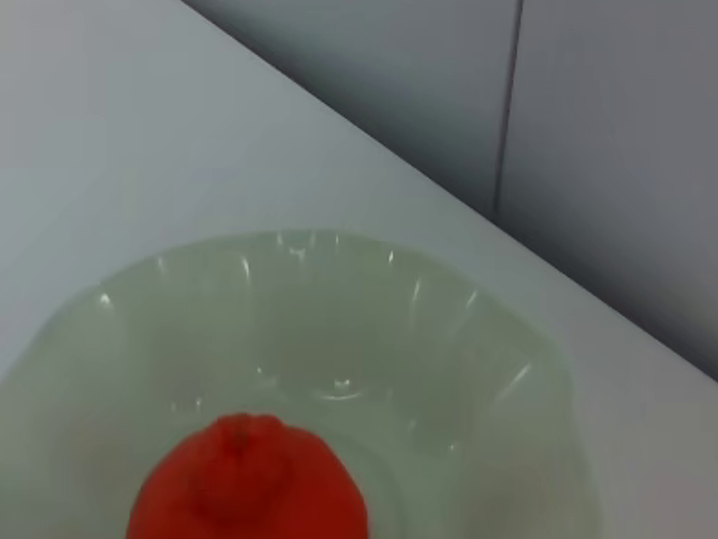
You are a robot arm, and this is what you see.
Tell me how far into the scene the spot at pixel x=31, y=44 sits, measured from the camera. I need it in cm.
67.0 centimeters
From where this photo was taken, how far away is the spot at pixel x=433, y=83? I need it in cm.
56.4 centimeters
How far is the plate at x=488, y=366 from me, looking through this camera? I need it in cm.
43.6 centimeters
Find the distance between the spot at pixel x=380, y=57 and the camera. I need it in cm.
58.6 centimeters
